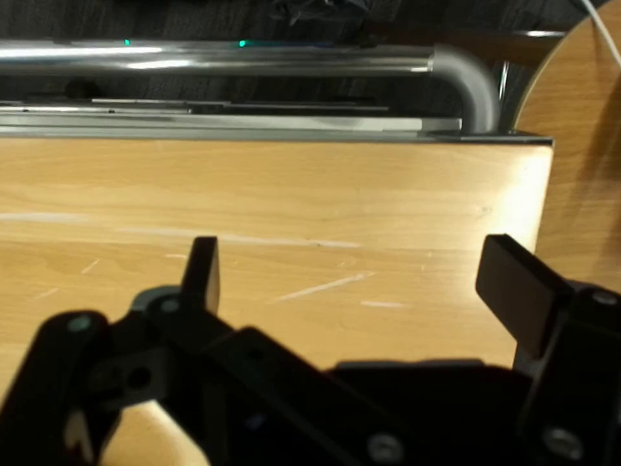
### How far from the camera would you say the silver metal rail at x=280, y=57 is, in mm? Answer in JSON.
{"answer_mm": 346}

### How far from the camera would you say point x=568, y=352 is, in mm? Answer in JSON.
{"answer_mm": 93}

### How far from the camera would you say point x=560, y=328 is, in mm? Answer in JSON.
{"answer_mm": 100}

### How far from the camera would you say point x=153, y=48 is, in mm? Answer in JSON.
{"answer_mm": 338}

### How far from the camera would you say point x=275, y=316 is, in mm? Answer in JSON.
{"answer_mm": 361}

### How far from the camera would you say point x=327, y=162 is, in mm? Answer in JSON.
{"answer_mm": 330}

